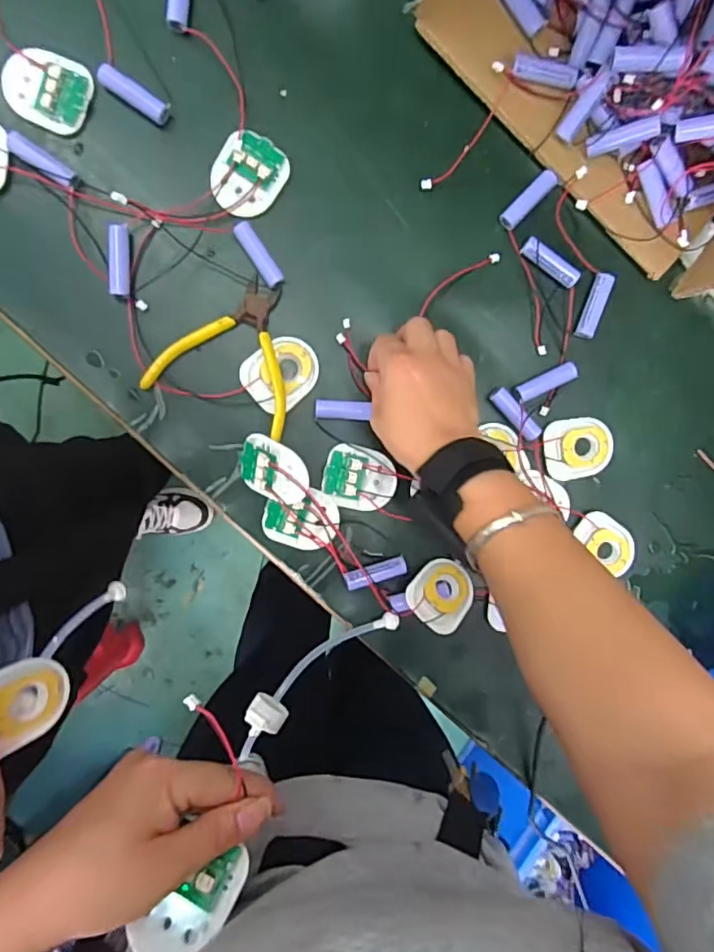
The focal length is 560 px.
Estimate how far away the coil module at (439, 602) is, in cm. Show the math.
Edges: (464, 568), (420, 621)
Physical size across the view: about 5.5 cm
Size in the image = sqrt((464 - 420)^2 + (621 - 568)^2) = 69 px
Depth = focal length * physical size / size in the image = 560 * 5.5 / 69 = 44.6 cm
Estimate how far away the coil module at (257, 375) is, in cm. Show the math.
Edges: (252, 399), (311, 347)
Physical size across the view: about 6.1 cm
Size in the image = sqrt((311 - 252)^2 + (399 - 347)^2) = 79 px
Depth = focal length * physical size / size in the image = 560 * 6.1 / 79 = 43.2 cm
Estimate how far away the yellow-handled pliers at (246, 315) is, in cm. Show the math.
Edges: (276, 290), (276, 441)
Physical size across the view: about 11.3 cm
Size in the image = 441 - 290 = 151 px
Depth = focal length * physical size / size in the image = 560 * 11.3 / 151 = 41.9 cm
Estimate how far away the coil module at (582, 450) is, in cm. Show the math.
Edges: (543, 449), (614, 449)
Physical size across the view: about 5.9 cm
Size in the image = 614 - 543 = 71 px
Depth = focal length * physical size / size in the image = 560 * 5.9 / 71 = 46.5 cm
